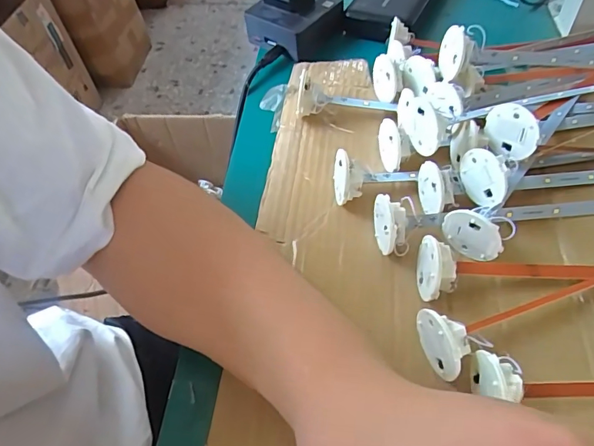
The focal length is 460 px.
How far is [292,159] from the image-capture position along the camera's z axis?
365 millimetres

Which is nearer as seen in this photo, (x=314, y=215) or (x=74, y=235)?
(x=74, y=235)

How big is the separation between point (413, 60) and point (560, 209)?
161 millimetres

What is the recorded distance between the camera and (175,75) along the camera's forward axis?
187.7 cm

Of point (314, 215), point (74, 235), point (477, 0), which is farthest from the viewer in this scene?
point (477, 0)

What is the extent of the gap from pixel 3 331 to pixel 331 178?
22.8 centimetres

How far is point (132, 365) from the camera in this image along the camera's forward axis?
1.359 feet

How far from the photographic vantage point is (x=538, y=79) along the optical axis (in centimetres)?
37.0

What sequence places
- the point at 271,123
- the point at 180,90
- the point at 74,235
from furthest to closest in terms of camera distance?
1. the point at 180,90
2. the point at 271,123
3. the point at 74,235

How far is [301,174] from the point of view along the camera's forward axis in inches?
14.07

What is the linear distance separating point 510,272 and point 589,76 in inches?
8.18

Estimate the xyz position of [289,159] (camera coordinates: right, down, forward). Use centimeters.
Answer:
(-0.5, -5.0, 36.6)

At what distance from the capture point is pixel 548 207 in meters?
0.301

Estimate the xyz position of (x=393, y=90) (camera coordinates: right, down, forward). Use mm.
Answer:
(80, -110, 374)

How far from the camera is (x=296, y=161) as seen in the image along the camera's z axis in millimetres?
364

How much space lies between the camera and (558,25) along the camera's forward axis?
1.526ft

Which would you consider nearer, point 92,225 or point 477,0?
point 92,225

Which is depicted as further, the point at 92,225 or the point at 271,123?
the point at 271,123

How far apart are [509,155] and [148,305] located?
25.5 cm

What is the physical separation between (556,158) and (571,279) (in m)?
0.106

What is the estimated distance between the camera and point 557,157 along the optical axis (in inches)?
13.05

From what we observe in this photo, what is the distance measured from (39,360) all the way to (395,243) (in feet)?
0.795

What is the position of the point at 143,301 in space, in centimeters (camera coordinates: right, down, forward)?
(-8.7, 4.5, 26.5)
